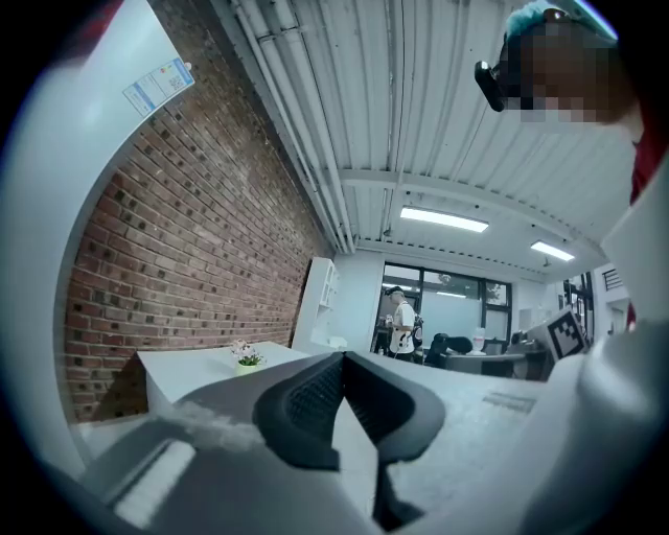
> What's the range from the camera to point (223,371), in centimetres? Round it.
Point (223,371) sits 63 centimetres from the camera.
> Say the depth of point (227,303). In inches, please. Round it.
The depth of point (227,303) is 38 inches.
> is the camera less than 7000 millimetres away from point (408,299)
Yes
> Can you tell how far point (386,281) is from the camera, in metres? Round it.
Point (386,281) lies at roughly 3.39 metres from the camera.
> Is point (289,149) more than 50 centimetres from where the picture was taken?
Yes
